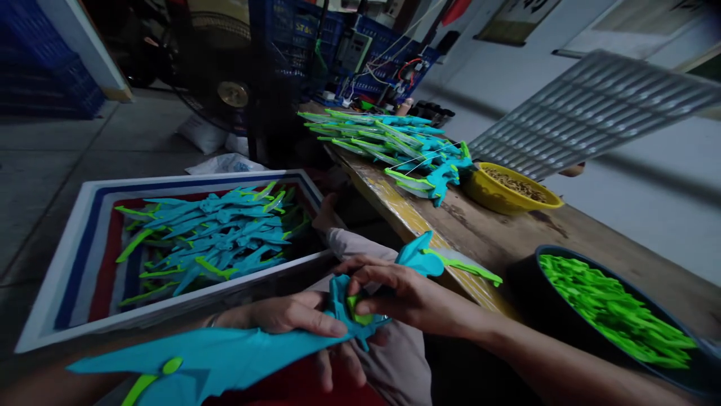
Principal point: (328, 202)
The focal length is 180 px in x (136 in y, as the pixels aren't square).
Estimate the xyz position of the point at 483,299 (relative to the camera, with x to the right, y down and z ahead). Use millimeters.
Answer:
(329, 275, 372)

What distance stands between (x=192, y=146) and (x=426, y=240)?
1857mm

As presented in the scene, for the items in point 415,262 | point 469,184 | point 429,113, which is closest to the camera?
point 415,262

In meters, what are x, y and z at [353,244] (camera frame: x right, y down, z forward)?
(0.070, 0.153, 0.479)

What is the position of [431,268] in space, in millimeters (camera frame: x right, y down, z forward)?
(161, 137, 273)

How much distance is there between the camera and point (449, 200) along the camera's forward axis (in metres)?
0.659

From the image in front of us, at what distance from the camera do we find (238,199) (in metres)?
0.821

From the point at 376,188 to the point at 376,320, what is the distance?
44.8cm

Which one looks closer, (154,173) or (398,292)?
(398,292)

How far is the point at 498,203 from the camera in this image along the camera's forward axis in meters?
0.641

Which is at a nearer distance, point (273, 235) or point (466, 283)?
point (466, 283)

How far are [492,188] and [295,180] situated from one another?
0.878 metres

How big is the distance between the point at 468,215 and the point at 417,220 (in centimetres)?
25.9

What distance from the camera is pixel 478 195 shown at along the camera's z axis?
0.684 m

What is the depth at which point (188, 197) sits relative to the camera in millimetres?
803

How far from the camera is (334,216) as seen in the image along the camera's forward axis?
775 mm

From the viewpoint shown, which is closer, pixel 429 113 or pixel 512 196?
pixel 512 196

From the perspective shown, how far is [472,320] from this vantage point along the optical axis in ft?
0.532

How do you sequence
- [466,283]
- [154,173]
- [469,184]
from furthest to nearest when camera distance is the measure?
[154,173], [469,184], [466,283]

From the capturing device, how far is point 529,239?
60.7 cm

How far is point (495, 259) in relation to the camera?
18.82 inches

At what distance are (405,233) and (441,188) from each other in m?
0.267

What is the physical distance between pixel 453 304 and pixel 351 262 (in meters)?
0.114
